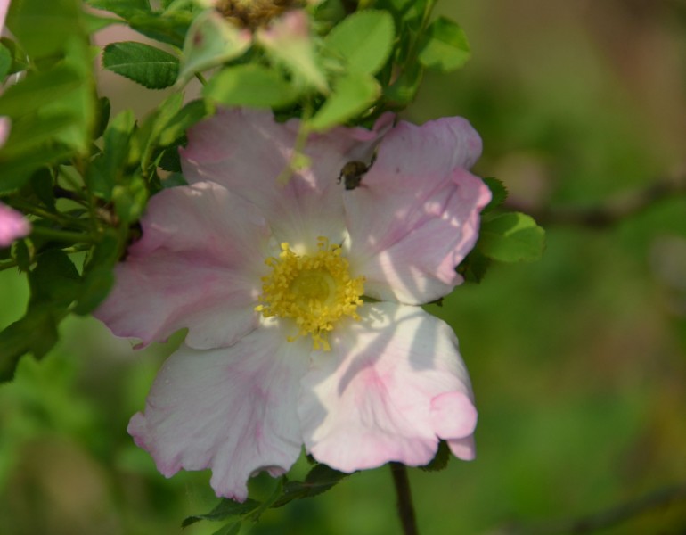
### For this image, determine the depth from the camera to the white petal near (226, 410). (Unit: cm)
22.7

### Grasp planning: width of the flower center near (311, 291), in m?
0.016

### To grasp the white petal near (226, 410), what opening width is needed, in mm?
28

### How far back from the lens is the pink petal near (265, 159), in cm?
22.1

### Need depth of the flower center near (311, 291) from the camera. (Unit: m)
0.244

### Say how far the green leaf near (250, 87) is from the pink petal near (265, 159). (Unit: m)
0.027

